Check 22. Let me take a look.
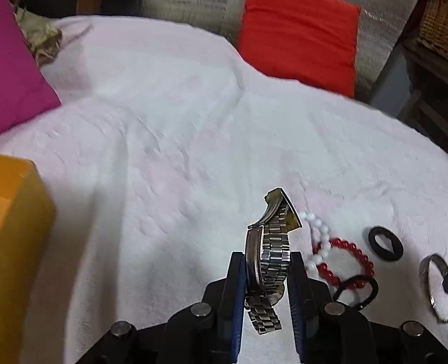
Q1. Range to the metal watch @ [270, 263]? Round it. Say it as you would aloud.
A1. eleven centimetres

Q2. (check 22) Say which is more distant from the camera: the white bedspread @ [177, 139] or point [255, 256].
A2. the white bedspread @ [177, 139]

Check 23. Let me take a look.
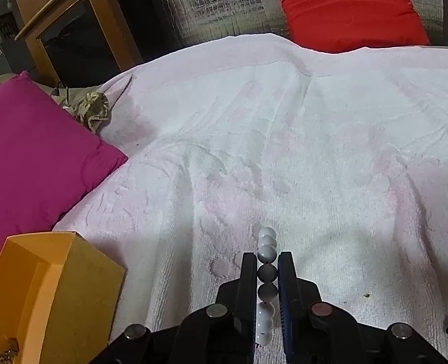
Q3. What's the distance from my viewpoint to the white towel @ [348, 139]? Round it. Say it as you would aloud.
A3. twenty-four centimetres

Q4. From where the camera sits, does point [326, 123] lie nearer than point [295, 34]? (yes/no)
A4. yes

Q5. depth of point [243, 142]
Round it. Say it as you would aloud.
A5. thirty centimetres

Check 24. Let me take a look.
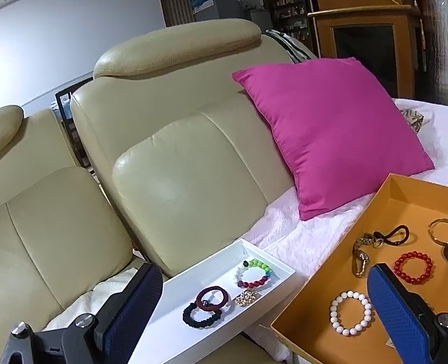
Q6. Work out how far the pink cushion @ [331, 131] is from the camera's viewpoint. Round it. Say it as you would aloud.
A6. forty-six centimetres

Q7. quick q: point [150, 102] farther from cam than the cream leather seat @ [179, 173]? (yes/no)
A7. yes

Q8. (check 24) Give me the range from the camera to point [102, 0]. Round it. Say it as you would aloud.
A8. two hundred ninety-five centimetres

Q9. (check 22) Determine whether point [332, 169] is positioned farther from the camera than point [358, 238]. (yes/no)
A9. yes

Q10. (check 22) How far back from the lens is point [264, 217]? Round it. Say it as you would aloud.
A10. thirteen centimetres

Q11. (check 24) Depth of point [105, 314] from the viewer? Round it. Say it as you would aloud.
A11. eight centimetres

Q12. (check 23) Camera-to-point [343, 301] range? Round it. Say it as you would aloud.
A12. fourteen centimetres

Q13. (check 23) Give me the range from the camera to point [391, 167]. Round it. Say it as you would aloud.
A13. nineteen centimetres

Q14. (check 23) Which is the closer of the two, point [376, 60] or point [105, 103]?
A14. point [376, 60]

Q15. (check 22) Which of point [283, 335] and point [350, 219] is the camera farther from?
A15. point [350, 219]

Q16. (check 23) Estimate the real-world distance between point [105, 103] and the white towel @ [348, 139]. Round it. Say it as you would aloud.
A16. forty-four centimetres

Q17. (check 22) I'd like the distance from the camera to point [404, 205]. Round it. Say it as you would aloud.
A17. thirty centimetres

